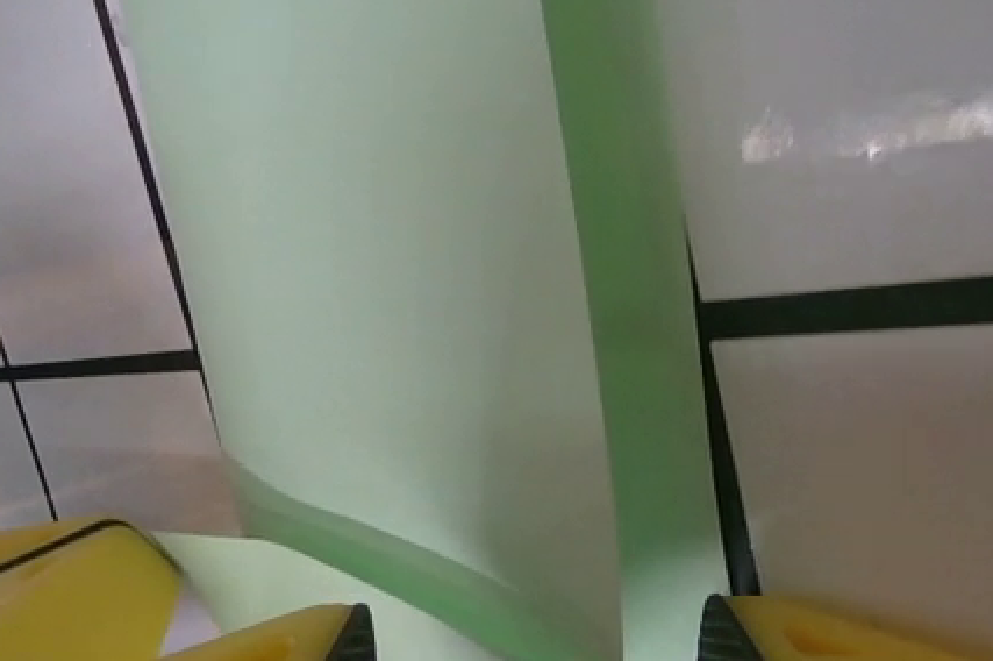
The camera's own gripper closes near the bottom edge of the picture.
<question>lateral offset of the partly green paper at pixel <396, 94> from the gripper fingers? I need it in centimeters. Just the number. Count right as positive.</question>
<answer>-1.7</answer>
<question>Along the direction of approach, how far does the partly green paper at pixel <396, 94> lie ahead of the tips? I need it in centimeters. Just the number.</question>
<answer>4.1</answer>
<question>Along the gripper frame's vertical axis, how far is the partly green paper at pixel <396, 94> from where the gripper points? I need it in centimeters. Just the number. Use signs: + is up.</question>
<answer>4.6</answer>
